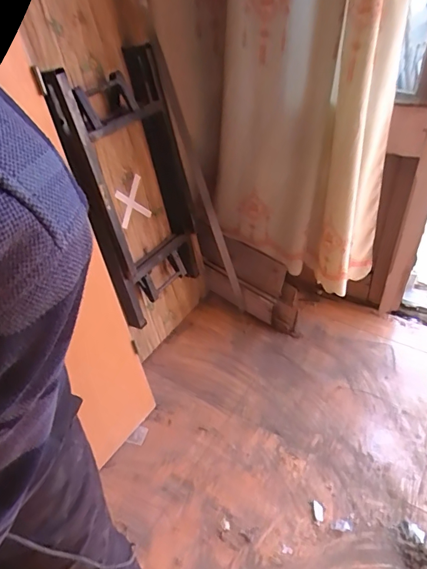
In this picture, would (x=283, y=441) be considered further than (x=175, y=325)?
No

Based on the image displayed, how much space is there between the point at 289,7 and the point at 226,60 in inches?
10.10

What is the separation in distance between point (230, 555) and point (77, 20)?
1452 millimetres

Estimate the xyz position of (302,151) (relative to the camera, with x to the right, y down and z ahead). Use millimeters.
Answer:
(281, -418, 1354)

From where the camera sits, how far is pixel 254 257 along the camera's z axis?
1.71 metres

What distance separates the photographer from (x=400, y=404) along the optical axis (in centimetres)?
144.5

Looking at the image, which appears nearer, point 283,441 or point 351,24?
point 351,24

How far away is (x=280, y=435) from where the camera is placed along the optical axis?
4.520 ft

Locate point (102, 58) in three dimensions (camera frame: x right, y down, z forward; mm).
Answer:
(-309, -629, 1196)

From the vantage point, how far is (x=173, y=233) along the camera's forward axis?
159.4cm

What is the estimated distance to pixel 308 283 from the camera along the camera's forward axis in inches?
71.87

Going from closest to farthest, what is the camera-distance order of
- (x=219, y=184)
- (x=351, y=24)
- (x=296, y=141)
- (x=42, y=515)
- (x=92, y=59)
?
(x=42, y=515) → (x=351, y=24) → (x=92, y=59) → (x=296, y=141) → (x=219, y=184)

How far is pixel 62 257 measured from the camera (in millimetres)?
181

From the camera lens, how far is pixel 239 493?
1222mm

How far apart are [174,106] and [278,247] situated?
0.62m

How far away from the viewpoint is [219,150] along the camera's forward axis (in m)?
1.52

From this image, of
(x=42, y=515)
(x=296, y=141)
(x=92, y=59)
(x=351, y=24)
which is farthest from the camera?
(x=296, y=141)

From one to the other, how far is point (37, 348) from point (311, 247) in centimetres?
139.6

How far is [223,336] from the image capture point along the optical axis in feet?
5.55

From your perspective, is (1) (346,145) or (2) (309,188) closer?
(1) (346,145)

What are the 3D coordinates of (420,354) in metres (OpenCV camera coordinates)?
(0.772, 0.260, 1.605)

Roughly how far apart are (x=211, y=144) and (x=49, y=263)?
144.5 cm

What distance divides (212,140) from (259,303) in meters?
0.63
